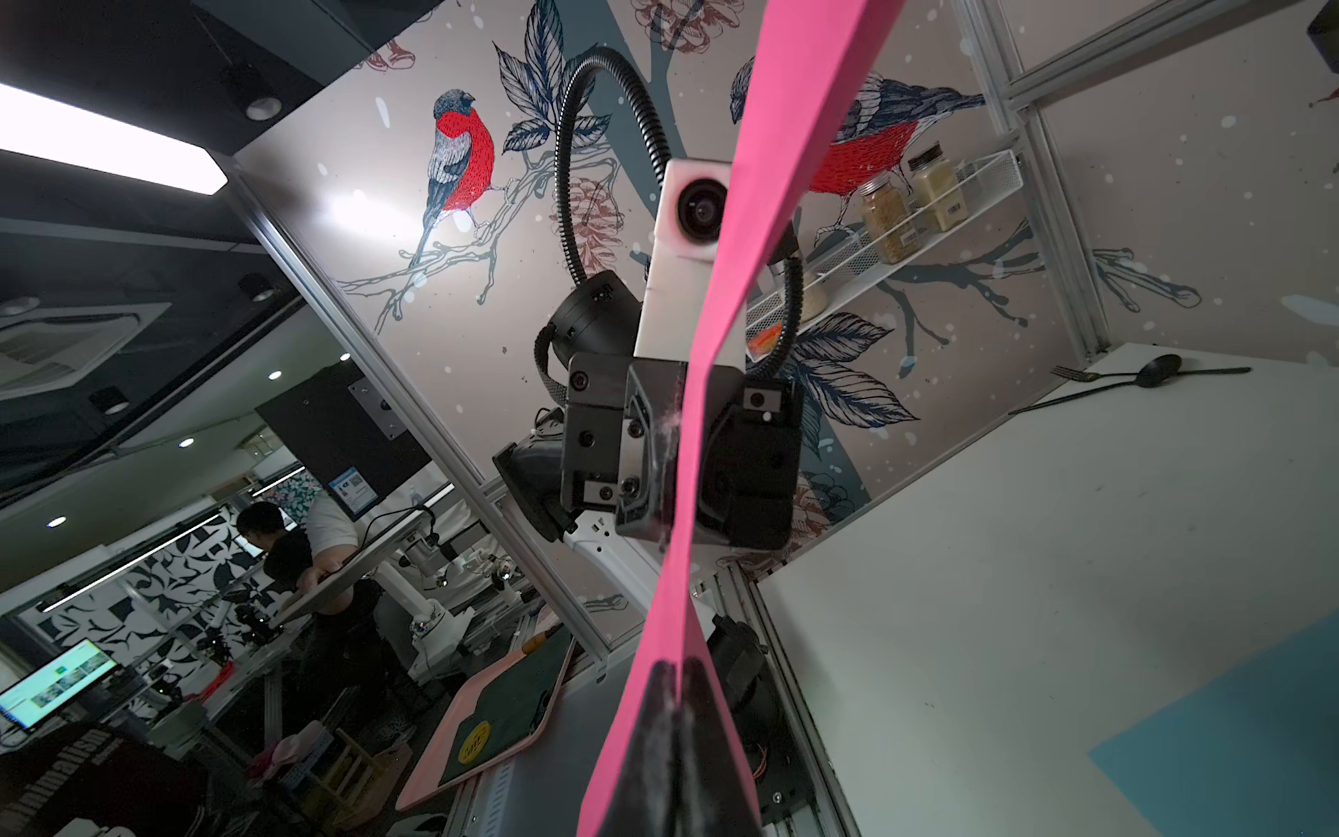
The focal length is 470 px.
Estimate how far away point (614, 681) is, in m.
0.788
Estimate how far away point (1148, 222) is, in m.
0.673
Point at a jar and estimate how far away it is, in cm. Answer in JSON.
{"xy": [886, 213], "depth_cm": 65.5}
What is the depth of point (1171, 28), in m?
0.506
